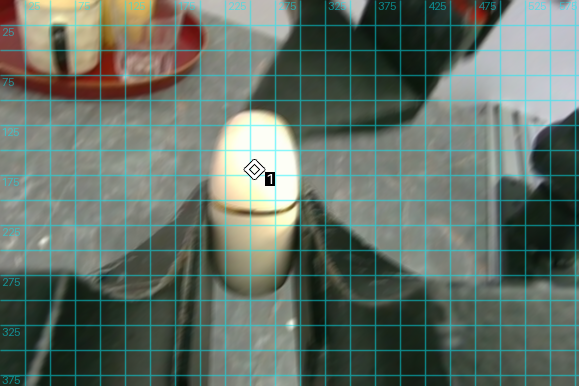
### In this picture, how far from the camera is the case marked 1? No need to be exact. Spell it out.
Four inches.

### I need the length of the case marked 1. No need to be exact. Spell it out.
Two inches.

